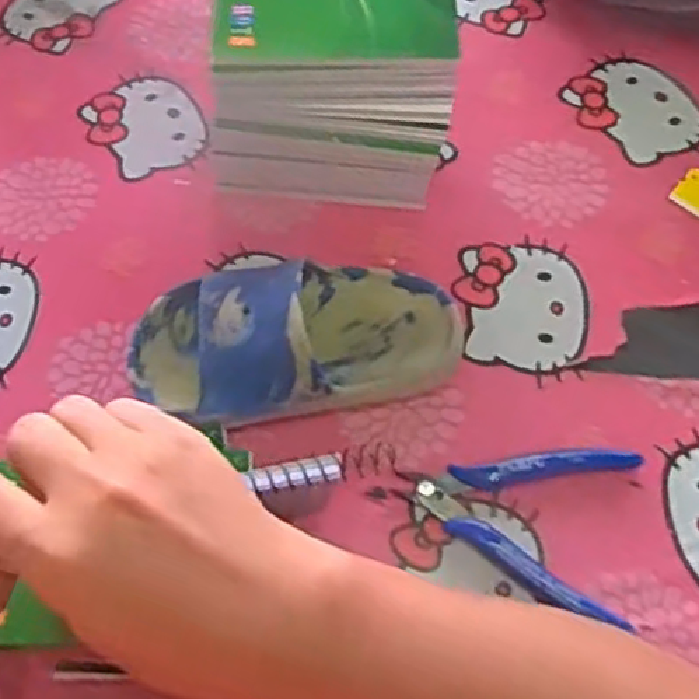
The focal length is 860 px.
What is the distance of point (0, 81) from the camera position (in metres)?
0.556

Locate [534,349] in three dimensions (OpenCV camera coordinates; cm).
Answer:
(10.2, -0.2, 49.7)

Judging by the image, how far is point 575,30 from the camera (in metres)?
0.587

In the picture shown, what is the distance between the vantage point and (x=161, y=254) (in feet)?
1.681

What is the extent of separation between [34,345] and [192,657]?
273 millimetres

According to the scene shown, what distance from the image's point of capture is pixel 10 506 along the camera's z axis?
0.266 m

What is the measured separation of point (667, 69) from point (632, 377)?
22.8 cm

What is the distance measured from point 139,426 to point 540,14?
0.443 metres

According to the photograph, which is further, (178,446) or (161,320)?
(161,320)

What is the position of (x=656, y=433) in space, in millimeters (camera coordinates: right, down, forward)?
(159, 41, 480)

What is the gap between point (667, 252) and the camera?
0.520 metres

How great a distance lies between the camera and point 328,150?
19.84 inches

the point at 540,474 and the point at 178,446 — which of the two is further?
the point at 540,474

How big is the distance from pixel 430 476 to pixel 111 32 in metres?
0.376

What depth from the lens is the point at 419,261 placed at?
1.690ft

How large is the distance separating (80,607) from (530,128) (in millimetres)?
417

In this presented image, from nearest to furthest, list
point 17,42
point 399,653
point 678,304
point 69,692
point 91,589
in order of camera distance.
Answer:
point 91,589 < point 399,653 < point 69,692 < point 678,304 < point 17,42

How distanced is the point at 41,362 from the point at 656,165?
0.392m

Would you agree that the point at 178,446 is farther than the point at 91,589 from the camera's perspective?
Yes

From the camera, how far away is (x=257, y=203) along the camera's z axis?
1.715 feet

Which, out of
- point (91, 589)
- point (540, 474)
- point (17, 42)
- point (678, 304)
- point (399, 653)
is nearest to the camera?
point (91, 589)

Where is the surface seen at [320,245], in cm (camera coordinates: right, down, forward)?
(-1.8, -6.3, 51.4)

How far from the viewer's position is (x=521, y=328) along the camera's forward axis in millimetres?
501
